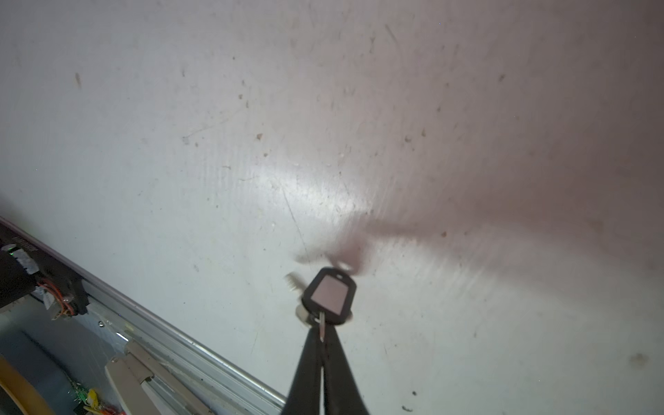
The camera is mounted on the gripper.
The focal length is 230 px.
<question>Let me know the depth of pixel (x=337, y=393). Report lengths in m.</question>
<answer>0.062 meters</answer>
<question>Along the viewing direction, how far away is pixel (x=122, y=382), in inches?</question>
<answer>10.7 inches</answer>
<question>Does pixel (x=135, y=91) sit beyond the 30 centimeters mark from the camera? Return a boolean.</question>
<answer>false</answer>
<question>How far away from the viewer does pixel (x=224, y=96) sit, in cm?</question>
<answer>12.5 centimeters</answer>
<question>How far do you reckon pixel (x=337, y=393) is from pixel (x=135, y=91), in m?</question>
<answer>0.187 meters</answer>
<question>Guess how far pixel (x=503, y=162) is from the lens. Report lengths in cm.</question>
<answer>9.1 centimeters</answer>
